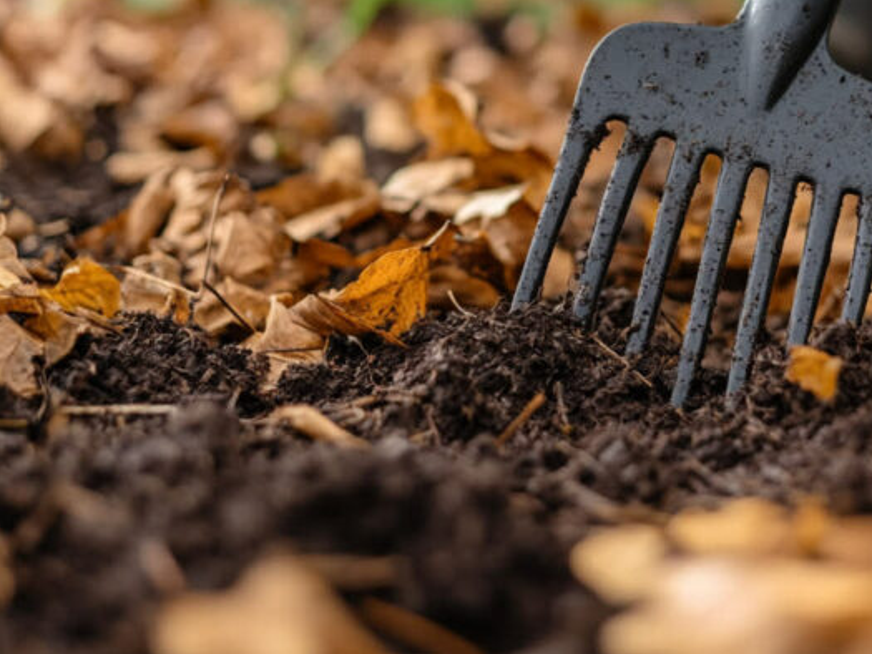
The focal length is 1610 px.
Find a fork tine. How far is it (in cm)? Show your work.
Location: (710, 273)
Opposite edges: (678, 405), (736, 165)
Size in the image = √((736 - 678)² + (405 - 165)²) = 247 px
Physical size ≈ 7.4 cm
Distance = focal length × physical size / size in the image = 1610 × 7.4 / 247 = 48.2 cm
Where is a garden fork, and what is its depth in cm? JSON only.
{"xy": [756, 128], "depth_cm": 49.4}
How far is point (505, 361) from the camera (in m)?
0.45
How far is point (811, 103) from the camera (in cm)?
49.8
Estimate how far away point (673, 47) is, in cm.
50.4
